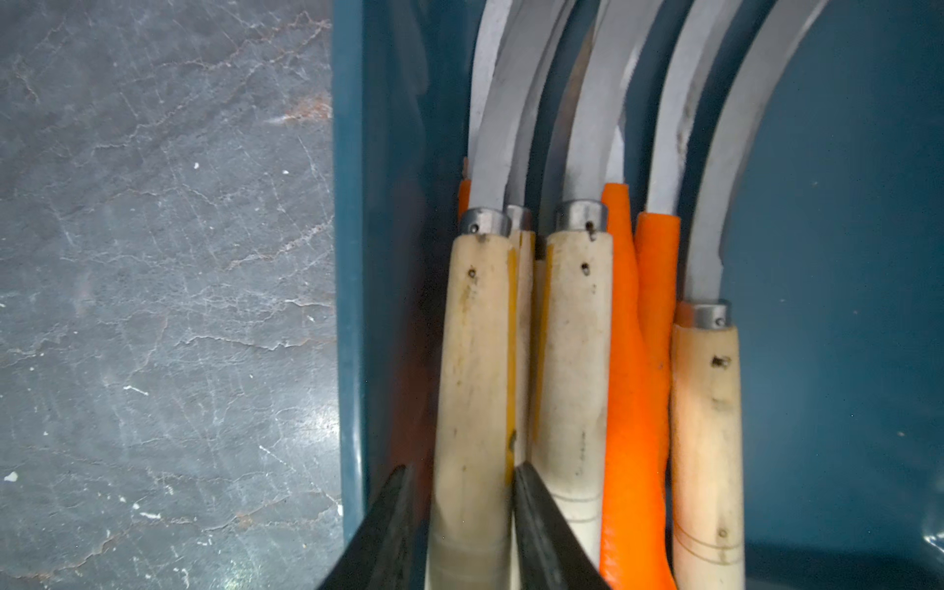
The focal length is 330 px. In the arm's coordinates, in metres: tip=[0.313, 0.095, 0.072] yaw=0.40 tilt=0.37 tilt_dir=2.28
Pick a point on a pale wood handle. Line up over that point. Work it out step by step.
Pale wood handle: at (475, 357)
Going straight down, the gripper lands at: (466, 483)
Error right in the image: about 0.003 m
Error up in the image: about 0.036 m
Image right, in the arm's axes = (cos(yaw), sin(yaw)) = (cos(0.40), sin(0.40)) = (0.921, 0.389)
Image up, in the arm's axes = (-sin(yaw), cos(yaw)) = (-0.389, 0.921)
Move = error right * image right + error up * image up = 0.003 * (0.921, 0.389) + 0.036 * (-0.389, 0.921) = (-0.011, 0.034) m
New position = tip + move = (0.313, 0.095) + (-0.011, 0.034) = (0.302, 0.129) m
Distance to move = sqrt((-0.011)^2 + 0.034^2) = 0.036 m
Lined up before moving (within 0.02 m)? 0.036 >= 0.02, so no
